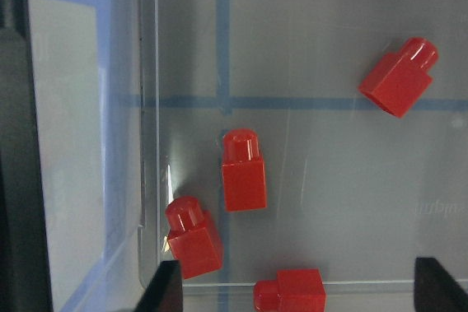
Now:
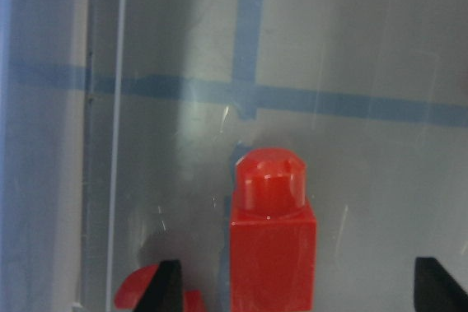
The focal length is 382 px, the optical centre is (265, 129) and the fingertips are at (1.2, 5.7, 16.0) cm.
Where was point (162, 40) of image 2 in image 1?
[178, 78]
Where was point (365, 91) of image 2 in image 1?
[286, 95]
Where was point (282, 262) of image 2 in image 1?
[248, 183]
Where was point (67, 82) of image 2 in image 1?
[131, 103]
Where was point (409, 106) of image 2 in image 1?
[311, 101]
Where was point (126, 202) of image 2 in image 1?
[165, 165]
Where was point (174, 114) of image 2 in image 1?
[188, 115]
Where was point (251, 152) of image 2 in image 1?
[230, 131]
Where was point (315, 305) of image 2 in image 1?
[269, 205]
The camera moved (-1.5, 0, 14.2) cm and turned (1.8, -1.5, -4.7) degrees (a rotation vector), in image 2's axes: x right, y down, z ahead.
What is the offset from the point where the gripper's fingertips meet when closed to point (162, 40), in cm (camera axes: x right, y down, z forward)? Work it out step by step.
In image 1: (178, 78)
Lens distortion: small
Without the rotation = (178, 78) rotated by (-1.8, 1.5, 4.7) degrees = (193, 84)
Parallax in y = 84 − 40 = 44 px
Pixels from centre = 84 − 129 = -45 px
Depth = (focal length × move down − pixels from centre × move ahead) ÷ parallax = (382 × 0 − (-45) × 14.2) ÷ 44 = (0 − (-639)) ÷ 44 = 639 ÷ 44 = 14.5 cm
Right of the camera = (x − centre x) × depth ÷ focal length = (162 − 265) × 14.5 ÷ 382 = -3.9 cm
Down from the camera = (y − centre y) × depth ÷ focal length = (40 − 129) × 14.5 ÷ 382 = -3.4 cm
From the fingertips = (right, down, depth) − fingertips = (-3.9, -3.4, 14.5) − (1.2, 5.7, 16.0) = (-5.1, -9.1, -1.5) cm
Is that point where the fingertips would close? no
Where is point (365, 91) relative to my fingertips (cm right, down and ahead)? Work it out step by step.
In image 1: (286, 95)
Lens distortion: small
Without the rotation = (286, 95) rotated by (-1.8, 1.5, 4.7) degrees = (298, 109)
Parallax in x = 298 − 365 = -67 px
Pixels from centre = 298 − 265 = 33 px
Depth = (focal length × move right − pixels from centre × move ahead) ÷ parallax = (382 × (-1.5) − 33 × 14.2) ÷ (-67) = (-573 − 468.6) ÷ (-67) = -1041.6 ÷ (-67) = 15.5 cm
Right of the camera = (x − centre x) × depth ÷ focal length = (365 − 265) × 15.5 ÷ 382 = 4.1 cm
Down from the camera = (y − centre y) × depth ÷ focal length = (91 − 129) × 15.5 ÷ 382 = -1.5 cm
From the fingertips = (right, down, depth) − fingertips = (4.1, -1.5, 15.5) − (1.2, 5.7, 16.0) = (2.9, -7.2, -0.5) cm
Is that point where the fingertips would close? no
